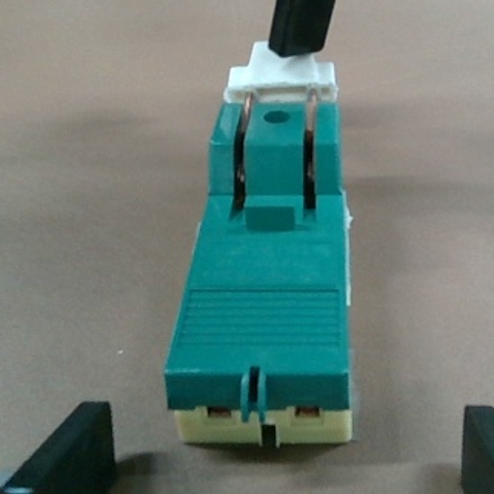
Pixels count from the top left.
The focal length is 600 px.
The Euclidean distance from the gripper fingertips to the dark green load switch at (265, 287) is 44 mm.
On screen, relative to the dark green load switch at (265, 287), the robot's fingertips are lower.
